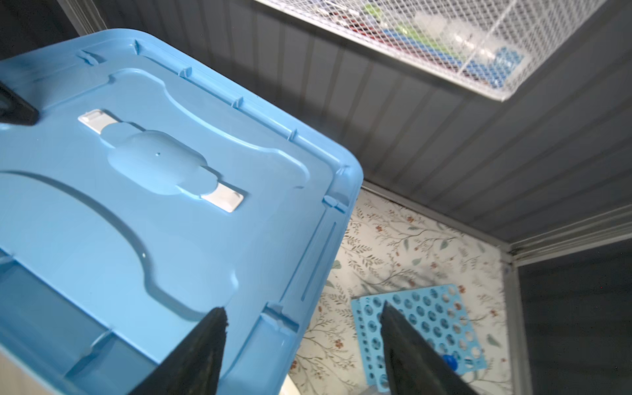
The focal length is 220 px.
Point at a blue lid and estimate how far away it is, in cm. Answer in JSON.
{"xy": [110, 228], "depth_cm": 15.4}
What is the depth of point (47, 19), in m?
0.481
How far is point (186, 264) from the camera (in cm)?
15.5
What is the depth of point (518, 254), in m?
0.573
